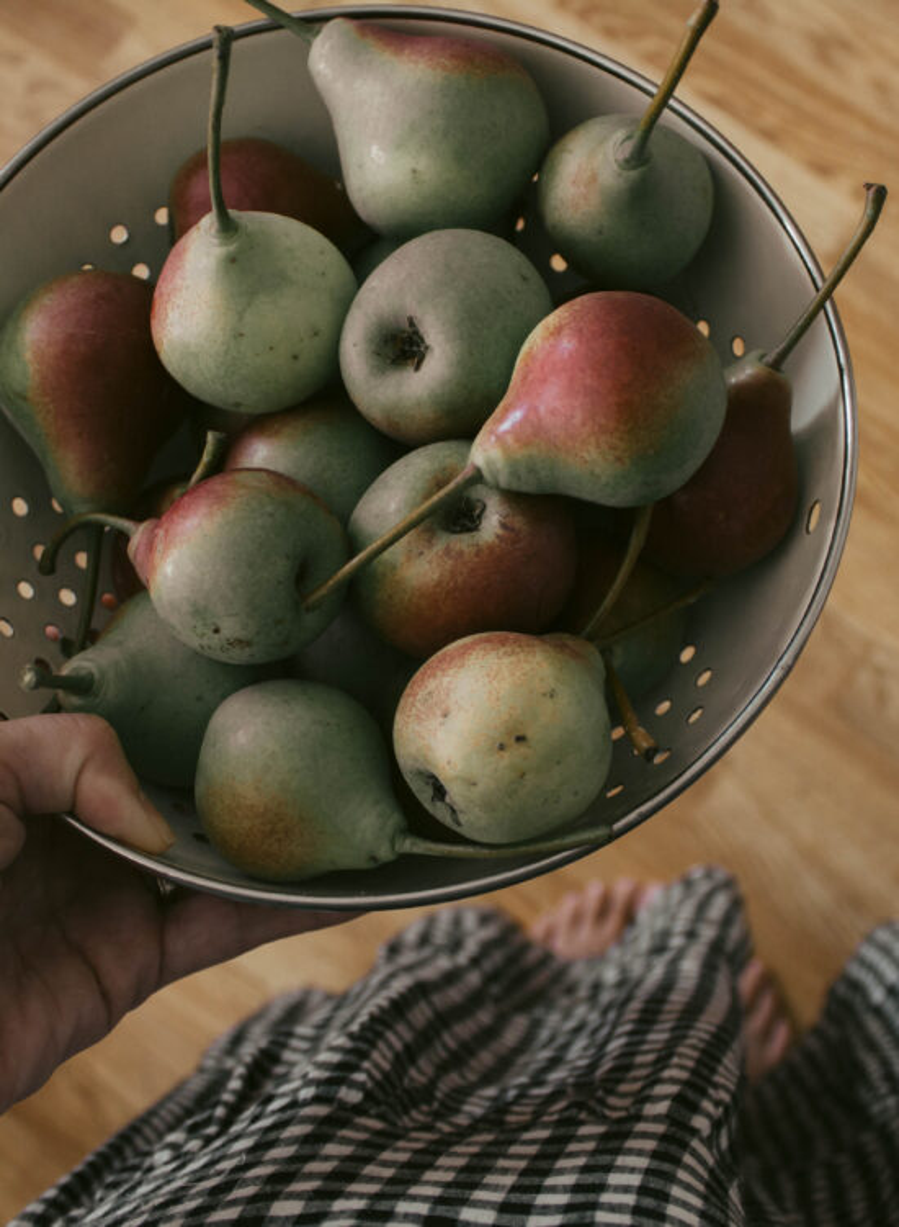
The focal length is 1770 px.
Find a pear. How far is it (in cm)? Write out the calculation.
Pixel: (316, 787)
Opposite edges: (201, 751), (607, 840)
Size in the image = √((607 − 201)² + (840 − 751)²) = 416 px
Actual size ≈ 11.6 cm
Depth = focal length × actual size ÷ size in the image = 1770 × 11.6 ÷ 416 = 49.4 cm
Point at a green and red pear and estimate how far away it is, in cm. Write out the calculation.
Pixel: (747, 452)
Opposite edges: (692, 573), (875, 184)
Size in the image = √((875 − 692)² + (573 − 184)²) = 430 px
Actual size ≈ 12.3 cm
Depth = focal length × actual size ÷ size in the image = 1770 × 12.3 ÷ 430 = 50.6 cm
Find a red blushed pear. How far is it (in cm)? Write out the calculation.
Pixel: (590, 413)
Opposite edges: (306, 599), (708, 341)
Size in the image = √((708 − 306)² + (599 − 341)²) = 478 px
Actual size ≈ 12.9 cm
Depth = focal length × actual size ÷ size in the image = 1770 × 12.9 ÷ 478 = 47.8 cm
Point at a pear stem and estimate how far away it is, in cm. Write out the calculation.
Pixel: (505, 848)
Opposite edges: (398, 851), (610, 838)
Size in the image = √((610 − 398)² + (851 − 838)²) = 212 px
Actual size ≈ 5.7 cm
Depth = focal length × actual size ÷ size in the image = 1770 × 5.7 ÷ 212 = 47.6 cm
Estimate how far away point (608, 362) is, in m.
0.47
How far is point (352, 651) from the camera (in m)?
0.54
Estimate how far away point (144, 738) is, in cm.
52.5
